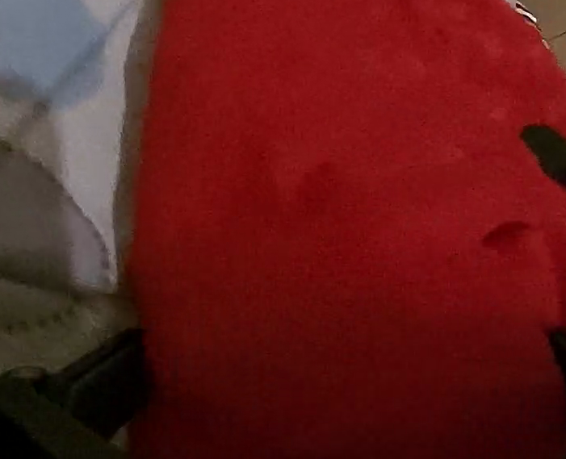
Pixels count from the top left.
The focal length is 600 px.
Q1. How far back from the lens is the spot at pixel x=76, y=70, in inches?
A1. That's 6.7 in.

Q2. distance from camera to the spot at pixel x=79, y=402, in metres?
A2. Depth: 0.110 m.

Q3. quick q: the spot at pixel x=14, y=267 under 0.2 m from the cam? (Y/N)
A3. Y

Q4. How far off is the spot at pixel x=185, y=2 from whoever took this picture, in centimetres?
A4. That's 18.3 cm.

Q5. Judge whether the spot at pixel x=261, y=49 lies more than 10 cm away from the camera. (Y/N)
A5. Y

